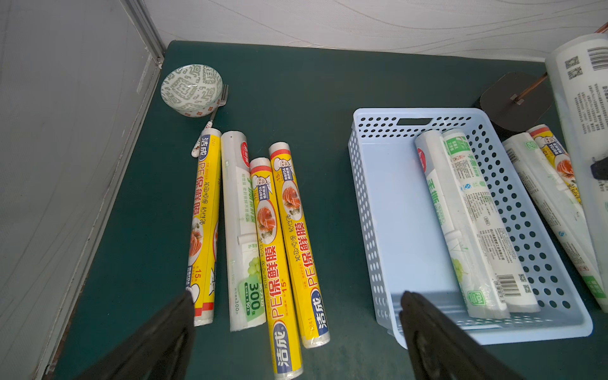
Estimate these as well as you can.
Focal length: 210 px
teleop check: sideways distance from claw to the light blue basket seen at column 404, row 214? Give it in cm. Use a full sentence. Lining my fingers up with the light blue basket seen at column 404, row 214 takes a sideways move of 18.7 centimetres right.
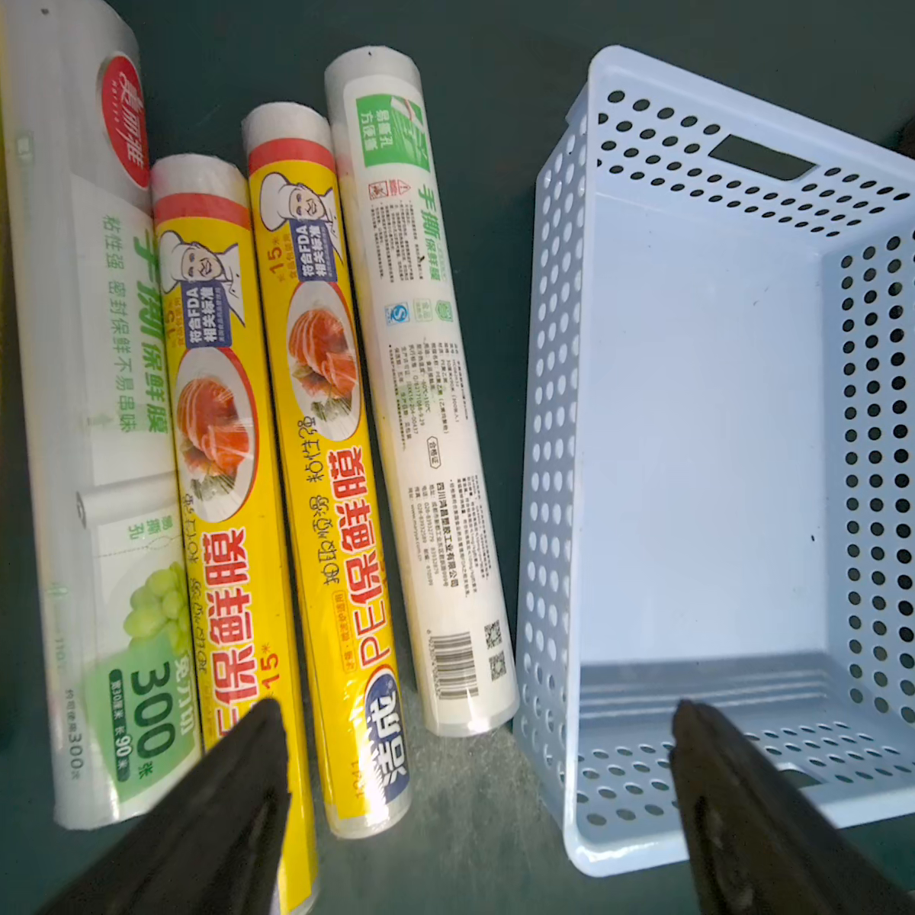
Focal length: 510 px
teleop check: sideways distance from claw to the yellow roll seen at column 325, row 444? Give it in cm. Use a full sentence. Lining my fingers up with the yellow roll seen at column 325, row 444 takes a sideways move of 7.0 centimetres left.
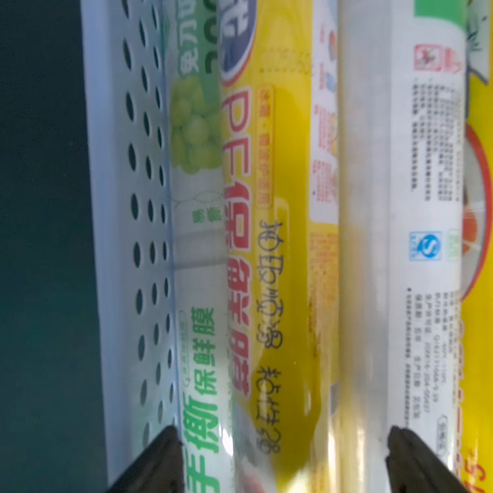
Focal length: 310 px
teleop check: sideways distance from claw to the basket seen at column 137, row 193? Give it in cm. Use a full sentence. Lining my fingers up with the basket seen at column 137, row 193 takes a sideways move of 5.2 centimetres left.
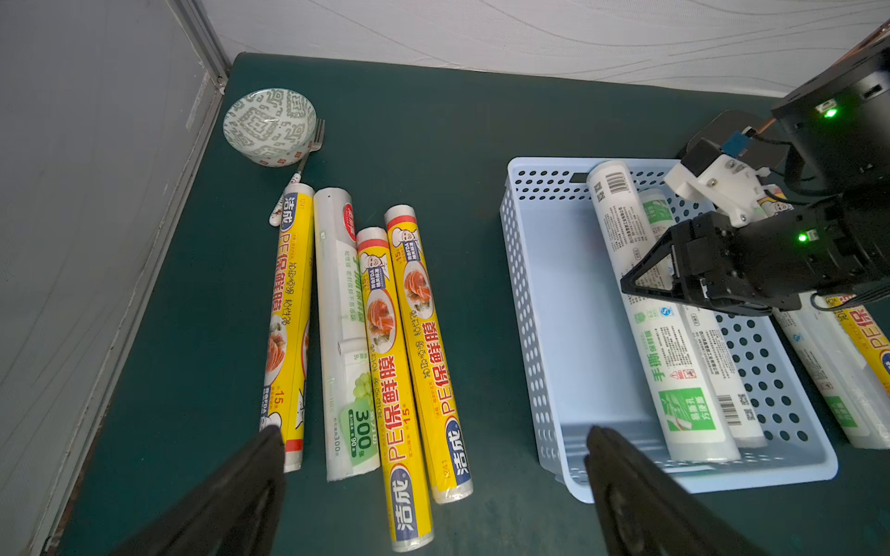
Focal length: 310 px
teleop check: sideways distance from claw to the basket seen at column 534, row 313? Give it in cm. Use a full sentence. Lining my fingers up with the basket seen at column 534, row 313 takes a sideways move of 9.2 centimetres right.
